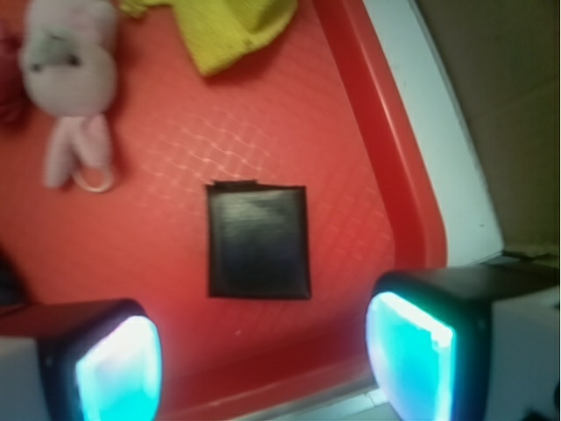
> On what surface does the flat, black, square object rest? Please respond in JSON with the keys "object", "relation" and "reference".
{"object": "black square object", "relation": "on", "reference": "red tray"}
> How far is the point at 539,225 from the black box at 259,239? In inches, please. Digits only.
5.3
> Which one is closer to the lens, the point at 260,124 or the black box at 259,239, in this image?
black box at 259,239
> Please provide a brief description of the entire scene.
The photo shows a red tray with a raised rim, holding a flat black square object near the center, a pale pink plush toy at the upper left and a yellow fabric item at the top. Parts of a reddish object and a dark object are visible at the left edge. Two gripper fingers with glowing, bluish-green surfaces appear at the lower left and lower right.
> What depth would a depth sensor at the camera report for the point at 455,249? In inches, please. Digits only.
5.9
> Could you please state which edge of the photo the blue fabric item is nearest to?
The fabric item is yellow rather than blue, and it is nearest to the top edge of the photo.
